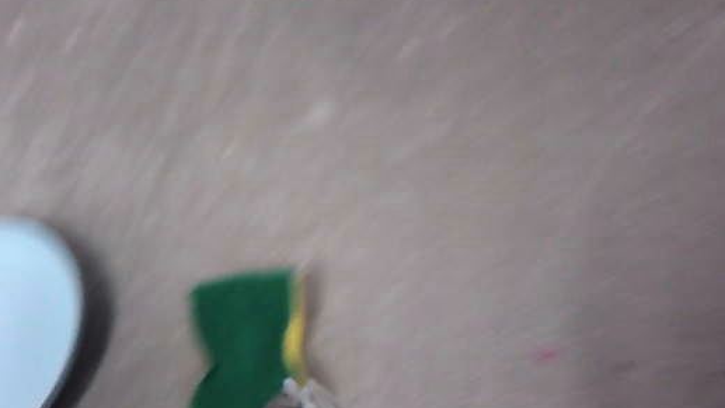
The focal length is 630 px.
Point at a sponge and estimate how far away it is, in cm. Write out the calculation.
Pixel: (248, 313)
Edges: (209, 361), (303, 361)
Span in the image = 303 - 209 = 94 px
Actual span: about 5.6 cm
Distance = focal length * actual span / span in the image = 630 * 5.6 / 94 = 37.5 cm
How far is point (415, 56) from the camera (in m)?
0.480
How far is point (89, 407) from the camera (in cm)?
41.4
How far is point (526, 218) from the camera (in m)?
0.391
